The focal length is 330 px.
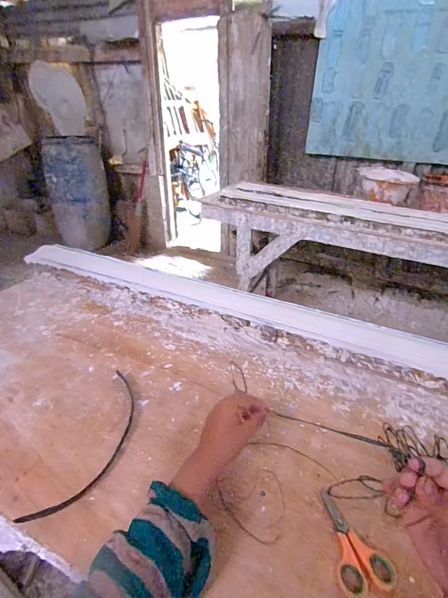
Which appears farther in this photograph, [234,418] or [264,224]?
[264,224]

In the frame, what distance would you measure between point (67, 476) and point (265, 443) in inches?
11.33

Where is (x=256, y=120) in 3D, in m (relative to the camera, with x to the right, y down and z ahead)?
(0.215, -1.182, 2.181)

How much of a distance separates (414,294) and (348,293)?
44.6cm

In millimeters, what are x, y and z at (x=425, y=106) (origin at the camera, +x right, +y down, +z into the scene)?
(1193, -1138, 1943)

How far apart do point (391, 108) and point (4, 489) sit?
2491mm

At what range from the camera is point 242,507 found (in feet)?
1.414

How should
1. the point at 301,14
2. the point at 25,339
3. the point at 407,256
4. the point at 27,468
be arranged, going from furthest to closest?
the point at 301,14, the point at 407,256, the point at 25,339, the point at 27,468

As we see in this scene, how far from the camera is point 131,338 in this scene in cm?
72.3

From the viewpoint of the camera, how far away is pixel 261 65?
6.664 ft

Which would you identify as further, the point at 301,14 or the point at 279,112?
the point at 279,112

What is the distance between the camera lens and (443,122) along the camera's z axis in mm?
1934

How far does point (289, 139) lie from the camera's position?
2.495m

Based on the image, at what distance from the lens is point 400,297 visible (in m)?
2.351

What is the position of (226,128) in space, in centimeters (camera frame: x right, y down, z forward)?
(1.7, -125.1, 240.8)

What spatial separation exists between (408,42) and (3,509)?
2.564 meters

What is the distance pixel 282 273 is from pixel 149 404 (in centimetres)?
219.7

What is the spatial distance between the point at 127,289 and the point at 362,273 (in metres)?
2.048

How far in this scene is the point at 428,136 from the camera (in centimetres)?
200.0

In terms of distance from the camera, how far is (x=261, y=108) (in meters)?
2.124

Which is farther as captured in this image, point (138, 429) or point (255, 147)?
point (255, 147)

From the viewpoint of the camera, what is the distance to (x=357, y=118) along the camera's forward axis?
2.082 metres

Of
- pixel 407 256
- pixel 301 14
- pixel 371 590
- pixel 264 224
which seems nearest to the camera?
pixel 371 590
